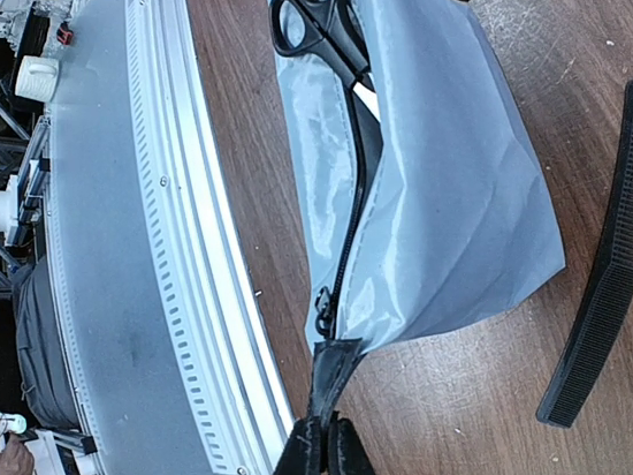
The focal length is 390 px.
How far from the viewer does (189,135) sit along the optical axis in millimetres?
338

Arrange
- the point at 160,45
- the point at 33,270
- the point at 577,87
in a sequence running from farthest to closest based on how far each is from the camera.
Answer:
1. the point at 33,270
2. the point at 160,45
3. the point at 577,87

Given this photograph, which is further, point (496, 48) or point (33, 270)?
point (33, 270)

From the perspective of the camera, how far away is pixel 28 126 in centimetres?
286.7

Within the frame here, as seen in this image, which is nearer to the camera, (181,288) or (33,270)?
(181,288)

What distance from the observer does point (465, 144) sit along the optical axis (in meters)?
0.103

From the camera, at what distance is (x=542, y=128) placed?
164 mm

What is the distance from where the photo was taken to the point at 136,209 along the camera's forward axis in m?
0.396

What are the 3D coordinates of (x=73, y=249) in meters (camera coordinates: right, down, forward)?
(-0.389, 0.022, 0.542)

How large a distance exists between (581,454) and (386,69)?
0.202 meters

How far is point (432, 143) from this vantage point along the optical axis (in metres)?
0.096

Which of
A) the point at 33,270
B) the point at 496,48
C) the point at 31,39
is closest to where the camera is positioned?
the point at 496,48

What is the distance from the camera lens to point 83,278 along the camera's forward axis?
20.13 inches

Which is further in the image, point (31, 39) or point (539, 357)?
point (31, 39)

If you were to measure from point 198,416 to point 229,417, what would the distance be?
4.9cm

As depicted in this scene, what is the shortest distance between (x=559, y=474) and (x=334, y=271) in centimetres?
17.0

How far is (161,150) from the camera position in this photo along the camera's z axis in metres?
0.365

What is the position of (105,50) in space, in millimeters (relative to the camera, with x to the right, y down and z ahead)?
(-327, -285, 494)

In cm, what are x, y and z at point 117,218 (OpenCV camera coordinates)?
(-23.8, -2.1, 42.7)

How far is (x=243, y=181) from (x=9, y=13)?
100.5 cm

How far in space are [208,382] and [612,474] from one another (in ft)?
1.007

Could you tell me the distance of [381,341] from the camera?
9.4 cm

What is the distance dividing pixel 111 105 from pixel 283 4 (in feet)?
1.365
